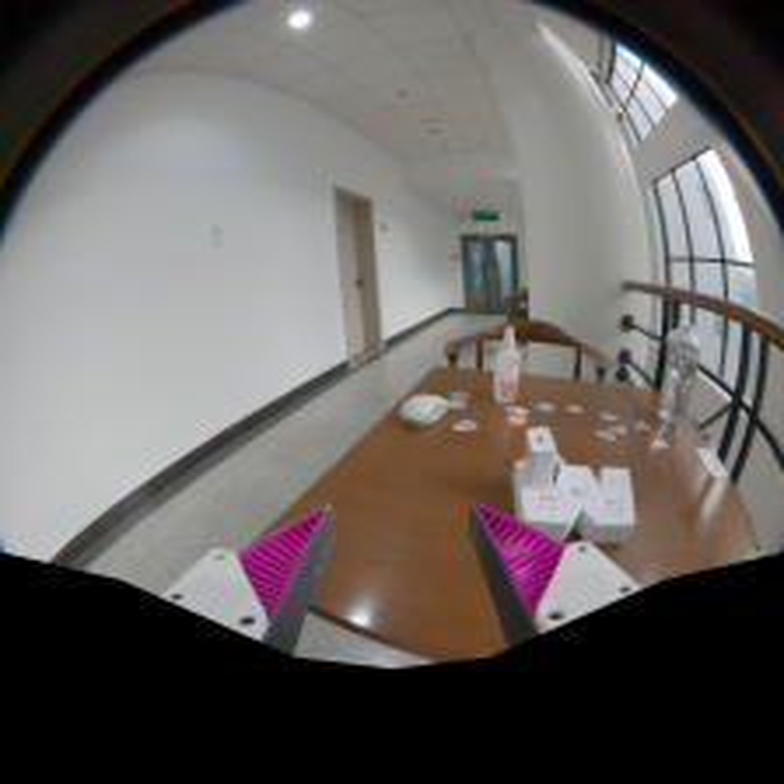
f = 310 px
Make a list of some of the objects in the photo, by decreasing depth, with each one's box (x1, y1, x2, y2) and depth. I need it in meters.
wooden chair: [444, 318, 612, 382]; 1.216 m
white bottle: [494, 326, 522, 402]; 0.562 m
white computer mouse: [399, 396, 452, 427]; 0.526 m
white box: [522, 427, 556, 490]; 0.289 m
white box: [511, 462, 581, 542]; 0.264 m
white box: [578, 469, 637, 542]; 0.237 m
white box: [161, 550, 270, 640]; 0.065 m
white box: [536, 542, 640, 634]; 0.064 m

